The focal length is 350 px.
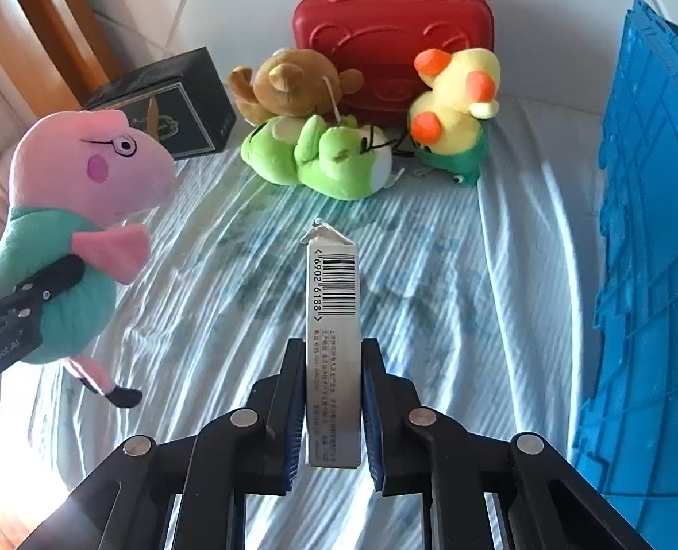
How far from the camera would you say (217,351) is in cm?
43.7

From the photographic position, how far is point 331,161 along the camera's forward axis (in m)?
0.402

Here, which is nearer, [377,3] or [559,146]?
[377,3]

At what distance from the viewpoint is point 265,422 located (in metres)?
0.080

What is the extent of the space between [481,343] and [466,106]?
0.896 ft

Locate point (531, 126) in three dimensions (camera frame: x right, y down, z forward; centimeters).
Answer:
(32.9, -24.8, 50.8)

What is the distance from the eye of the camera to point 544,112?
0.525m

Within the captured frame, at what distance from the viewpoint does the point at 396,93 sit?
1.506ft

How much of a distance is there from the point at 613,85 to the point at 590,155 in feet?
0.634

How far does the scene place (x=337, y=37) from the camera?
0.412 meters

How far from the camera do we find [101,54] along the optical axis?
0.594 meters

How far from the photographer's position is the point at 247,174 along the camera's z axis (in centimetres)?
56.7

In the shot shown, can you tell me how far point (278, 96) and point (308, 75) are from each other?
4.7 cm

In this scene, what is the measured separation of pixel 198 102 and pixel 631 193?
622 millimetres

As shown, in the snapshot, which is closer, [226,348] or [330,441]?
[330,441]

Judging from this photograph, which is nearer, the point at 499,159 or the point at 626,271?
the point at 626,271

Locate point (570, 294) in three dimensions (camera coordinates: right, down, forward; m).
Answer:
(0.283, 0.028, 0.373)

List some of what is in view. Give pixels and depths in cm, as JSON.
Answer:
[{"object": "brown bear", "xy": [294, 85], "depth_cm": 38.9}, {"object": "red case", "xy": [395, 31], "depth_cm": 38.9}, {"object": "yellow duck plush", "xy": [455, 105], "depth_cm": 37.5}, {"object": "striped blue-white cloth", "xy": [455, 301], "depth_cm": 40.5}, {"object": "barcode", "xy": [339, 283], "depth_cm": 11.5}, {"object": "black gift bag", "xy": [168, 105], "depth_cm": 49.5}]
